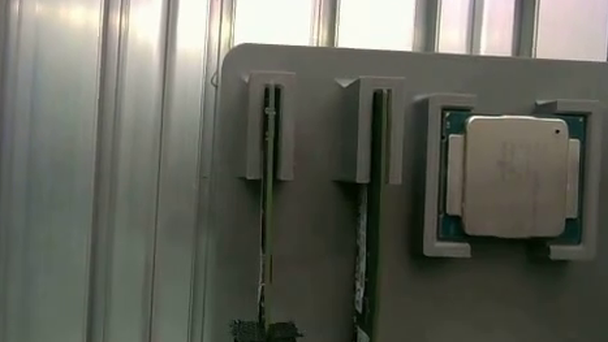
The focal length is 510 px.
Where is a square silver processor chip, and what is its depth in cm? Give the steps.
Pixel: (514, 152)
Endpoints: (514, 237), (517, 116)
Apparent size = √((517 − 514)² + (237 − 116)²) = 121 px
True size ≈ 4.3 cm
Depth = focal length × true size / apparent size = 510 × 4.3 / 121 = 18.1 cm
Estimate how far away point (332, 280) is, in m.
0.191
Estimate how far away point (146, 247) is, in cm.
19.7
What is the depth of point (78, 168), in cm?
19.4
